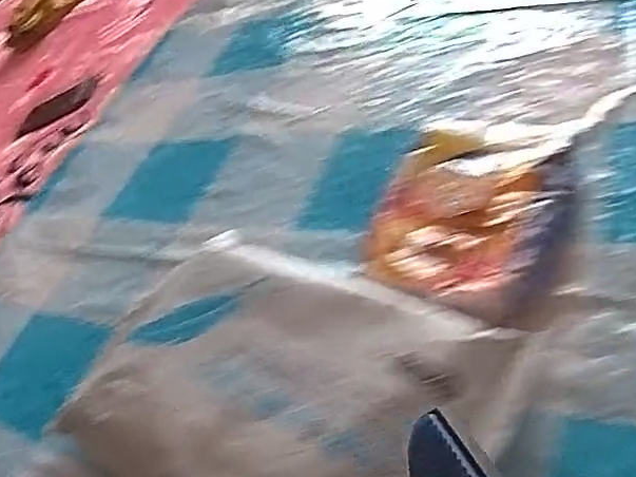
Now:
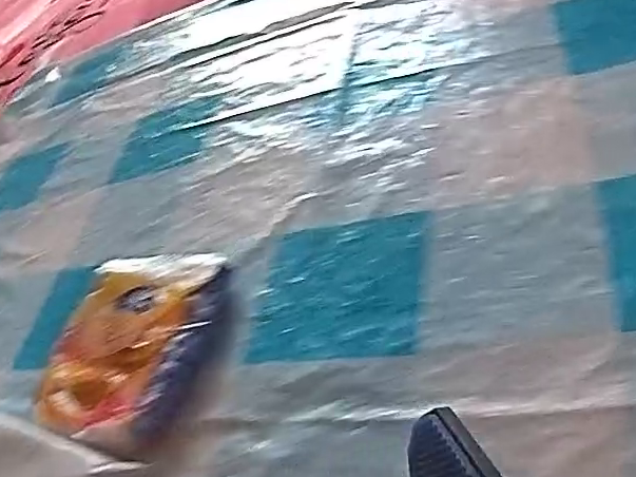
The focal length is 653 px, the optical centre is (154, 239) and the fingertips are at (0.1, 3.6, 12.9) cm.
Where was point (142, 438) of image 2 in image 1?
[514, 306]
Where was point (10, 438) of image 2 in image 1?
[343, 296]
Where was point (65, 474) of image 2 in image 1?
[435, 339]
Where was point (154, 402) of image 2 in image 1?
[528, 268]
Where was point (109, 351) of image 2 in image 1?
[455, 212]
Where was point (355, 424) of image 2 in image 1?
out of view
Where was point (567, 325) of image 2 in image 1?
out of view
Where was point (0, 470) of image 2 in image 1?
[336, 332]
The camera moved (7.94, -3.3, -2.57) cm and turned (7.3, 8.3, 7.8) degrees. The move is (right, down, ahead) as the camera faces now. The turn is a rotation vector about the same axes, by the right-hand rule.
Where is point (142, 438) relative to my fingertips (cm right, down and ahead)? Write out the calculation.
Match in image 1: (514, 306)
Lens distortion: too large to triangulate
Depth ~ 18.9 cm
Right of the camera ~ -0.3 cm
Down from the camera ~ 6.0 cm
Offset = (right, down, depth) - fingertips = (-0.3, 6.0, 18.9) - (0.1, 3.6, 12.9) = (-0.4, 2.4, 6.0) cm
Would closing now pinch that exact spot? no
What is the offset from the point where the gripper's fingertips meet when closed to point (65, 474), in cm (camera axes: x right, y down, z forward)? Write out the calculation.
Match in image 1: (435, 339)
Lens distortion: too large to triangulate
Depth ~ 18.4 cm
Right of the camera ~ -2.6 cm
Down from the camera ~ 7.0 cm
Offset = (right, down, depth) - fingertips = (-2.6, 7.0, 18.4) - (0.1, 3.6, 12.9) = (-2.7, 3.4, 5.5) cm
Would closing now pinch that exact spot? no
